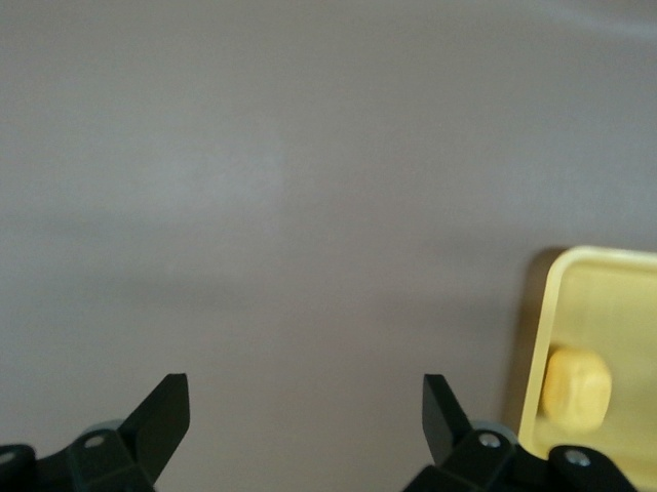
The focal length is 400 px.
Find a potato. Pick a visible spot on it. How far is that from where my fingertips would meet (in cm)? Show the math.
Where the fingertips would meet: at (306, 400), depth ~ 16.4 cm
Potato: at (577, 384), depth ~ 43.0 cm
Ahead = object depth - fingertip depth = 43.0 - 16.4 = 26.6 cm
Right of the fingertips ~ 27.8 cm
Down from the fingertips ~ 8.5 cm
Total distance = sqrt(ahead**2 + right**2 + down**2) = sqrt(26.6**2 + 27.8**2 + 8.5**2) = 39.4 cm
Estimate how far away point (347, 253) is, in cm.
47.8
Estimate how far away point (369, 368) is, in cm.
48.9
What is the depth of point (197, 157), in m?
0.493
